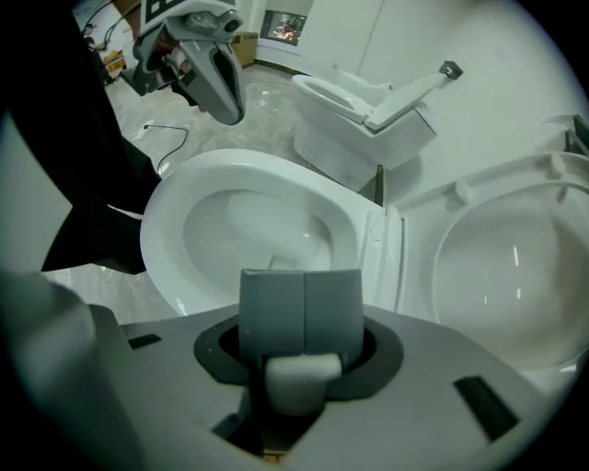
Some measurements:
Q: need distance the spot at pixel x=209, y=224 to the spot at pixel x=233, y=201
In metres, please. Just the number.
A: 0.08
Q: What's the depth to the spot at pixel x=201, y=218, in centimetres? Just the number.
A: 29
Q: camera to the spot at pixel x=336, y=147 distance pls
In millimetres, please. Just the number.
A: 718
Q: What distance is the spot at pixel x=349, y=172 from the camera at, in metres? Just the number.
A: 0.83
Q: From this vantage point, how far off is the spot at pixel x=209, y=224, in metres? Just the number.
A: 0.31
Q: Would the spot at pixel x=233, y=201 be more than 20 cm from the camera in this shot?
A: yes
